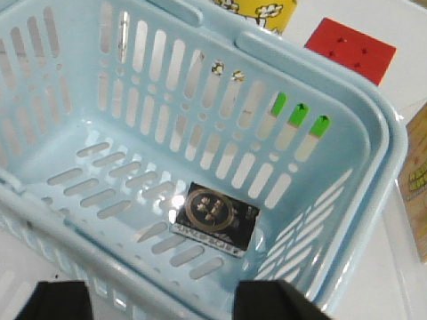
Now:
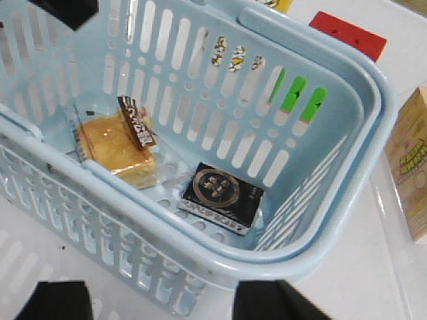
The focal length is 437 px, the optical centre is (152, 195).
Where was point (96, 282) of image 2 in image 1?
hidden
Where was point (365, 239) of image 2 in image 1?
[370, 261]
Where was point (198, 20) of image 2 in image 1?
[193, 43]
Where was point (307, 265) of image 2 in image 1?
out of view
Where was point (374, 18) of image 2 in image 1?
[383, 16]
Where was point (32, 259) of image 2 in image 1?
[24, 289]
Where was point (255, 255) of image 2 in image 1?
out of view
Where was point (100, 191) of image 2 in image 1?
[84, 252]
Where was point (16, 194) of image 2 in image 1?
[6, 224]
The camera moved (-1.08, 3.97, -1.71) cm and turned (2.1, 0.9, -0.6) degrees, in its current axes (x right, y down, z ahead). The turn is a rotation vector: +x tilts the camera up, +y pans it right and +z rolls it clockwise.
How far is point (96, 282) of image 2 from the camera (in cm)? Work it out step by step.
Match in image 1: hidden, so can't triangulate
Depth ~ 40.9 cm
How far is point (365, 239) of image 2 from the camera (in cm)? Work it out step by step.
Match in image 1: (370, 261)
Lens distortion: small
With the camera's turn undone = (370, 261) rotated by (-2.1, -0.9, 0.6) degrees = (362, 279)
Shift in y = 279 - 239 = 40 px
Pixels from centre = 279 - 195 = 84 px
Depth = (focal length * move down - pixels from centre * move ahead) / shift = (437 * 3.97 - 84 * (-1.71)) / 40 = (1734.89 - (-143.64)) / 40 = 1878.53 / 40 = 47.0 cm
